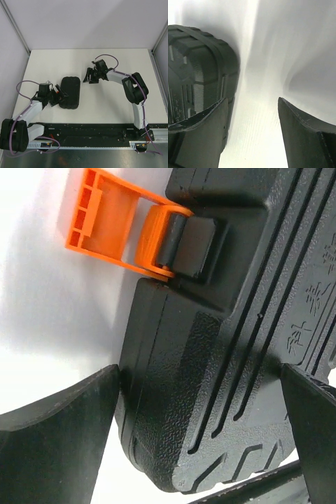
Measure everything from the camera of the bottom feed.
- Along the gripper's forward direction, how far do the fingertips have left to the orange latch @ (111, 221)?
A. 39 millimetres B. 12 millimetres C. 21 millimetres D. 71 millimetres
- A.
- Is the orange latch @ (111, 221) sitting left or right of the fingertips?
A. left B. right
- A.
